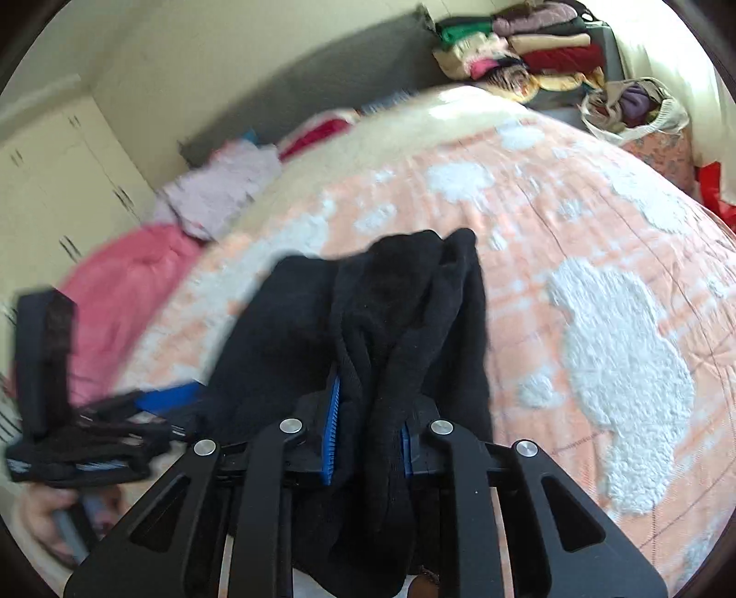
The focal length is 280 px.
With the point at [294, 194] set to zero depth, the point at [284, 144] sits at 0.789m.
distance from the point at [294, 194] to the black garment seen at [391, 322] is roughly 0.675m
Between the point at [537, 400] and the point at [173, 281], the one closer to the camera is the point at [537, 400].
